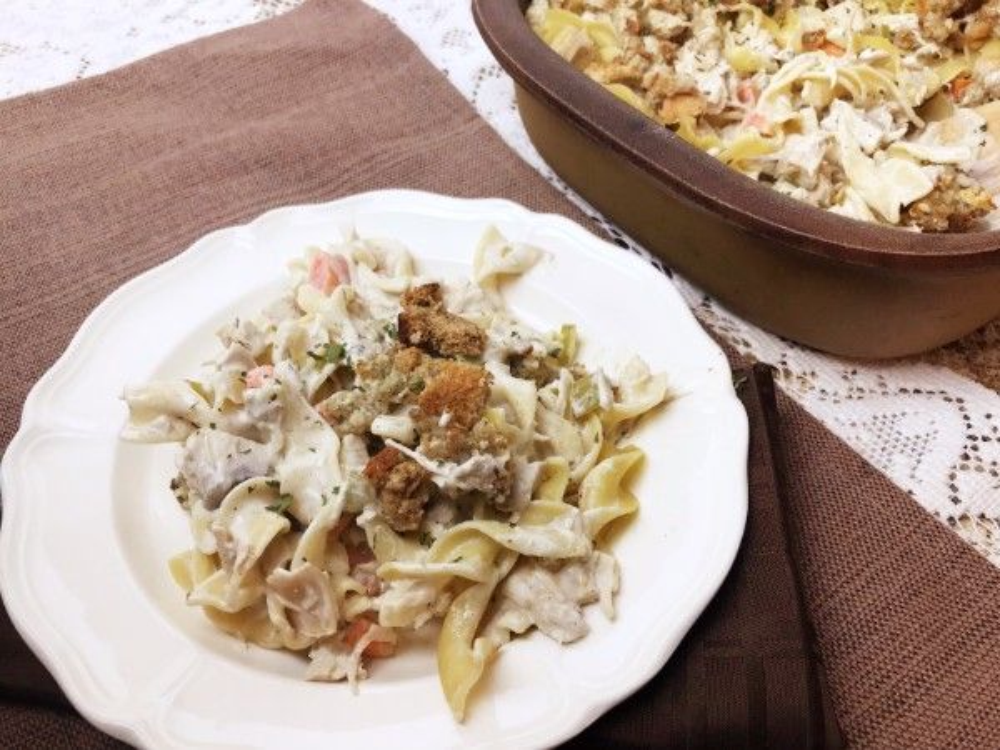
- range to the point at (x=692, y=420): 0.506 meters
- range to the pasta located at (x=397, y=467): 0.471 meters
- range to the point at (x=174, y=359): 0.538 meters
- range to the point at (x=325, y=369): 0.511 meters
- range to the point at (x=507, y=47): 0.597 meters
